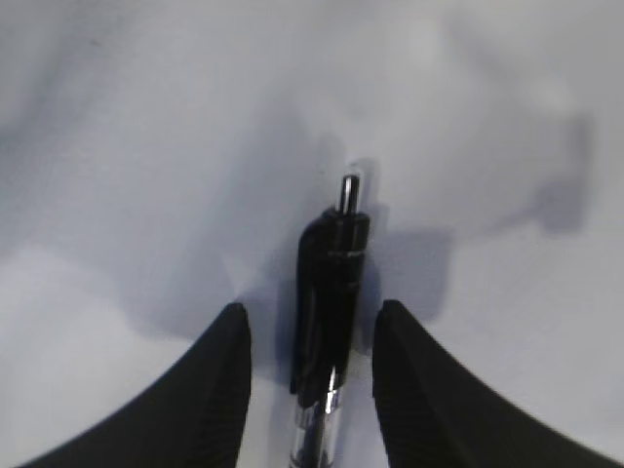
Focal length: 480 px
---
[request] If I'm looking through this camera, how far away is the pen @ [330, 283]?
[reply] approx. 110 millimeters
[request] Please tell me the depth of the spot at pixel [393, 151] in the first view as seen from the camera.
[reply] approx. 113 millimeters
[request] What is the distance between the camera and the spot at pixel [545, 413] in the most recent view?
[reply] approx. 132 millimeters
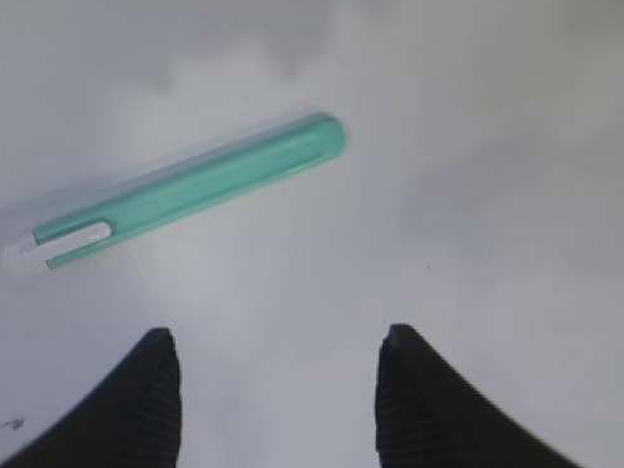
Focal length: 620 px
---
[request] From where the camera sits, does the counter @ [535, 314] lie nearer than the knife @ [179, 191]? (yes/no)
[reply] no
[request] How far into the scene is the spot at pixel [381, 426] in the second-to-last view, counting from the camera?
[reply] approx. 110 millimeters
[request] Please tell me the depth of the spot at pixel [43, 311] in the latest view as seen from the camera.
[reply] approx. 231 millimeters
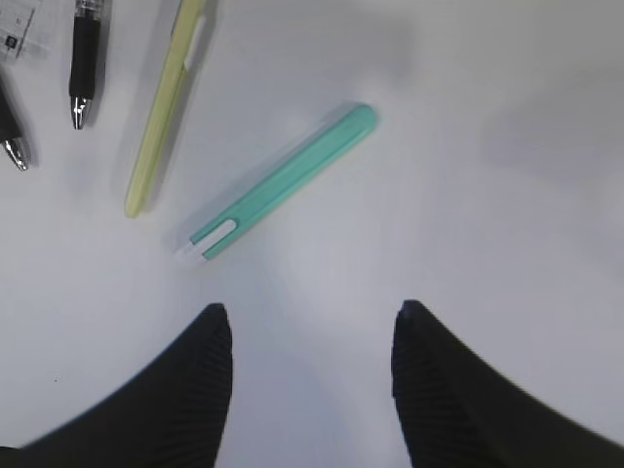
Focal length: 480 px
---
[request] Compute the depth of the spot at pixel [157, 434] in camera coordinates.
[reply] approx. 67 millimeters
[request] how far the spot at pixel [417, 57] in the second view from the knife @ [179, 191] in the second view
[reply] approx. 102 millimeters
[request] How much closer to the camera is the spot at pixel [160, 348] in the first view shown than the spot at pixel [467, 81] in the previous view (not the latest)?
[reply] 120 millimeters
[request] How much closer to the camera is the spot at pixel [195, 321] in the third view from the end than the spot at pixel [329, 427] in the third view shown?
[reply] 165 millimeters
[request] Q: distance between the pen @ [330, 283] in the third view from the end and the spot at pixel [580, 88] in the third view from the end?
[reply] approx. 73 millimeters
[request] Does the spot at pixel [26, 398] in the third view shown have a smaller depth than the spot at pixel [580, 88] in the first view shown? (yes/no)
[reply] no
